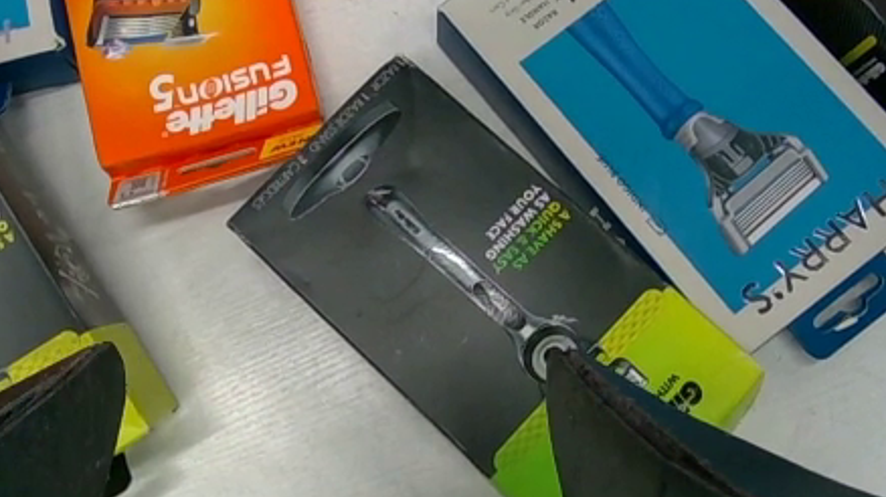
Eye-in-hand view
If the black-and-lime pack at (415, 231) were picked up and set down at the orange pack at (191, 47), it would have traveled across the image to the left.
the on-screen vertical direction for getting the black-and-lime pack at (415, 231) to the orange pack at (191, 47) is up
